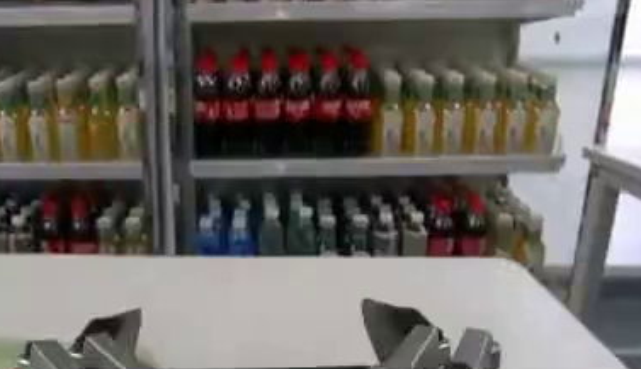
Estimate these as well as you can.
### What's the distance to the point at (453, 329) from the camera position? (in feet)
approximately 1.7 feet

### camera to the point at (383, 5) longer than camera to the point at (128, 198)? Return a boolean.
false

### What is the true 3D distance from the point at (383, 5) to the point at (505, 2)? (in feet)
approximately 0.9 feet

### The point at (128, 198) is how far from the point at (597, 279)? (in feet)
approximately 3.8 feet

### In the actual world, the point at (429, 16) is how far from the point at (453, 329)? (in feet)
approximately 3.1 feet

### Camera-to-point at (514, 133) range? (in feet)
approximately 4.6 feet

### What is the depth value of the point at (597, 279)? (in feet)
approximately 4.2 feet

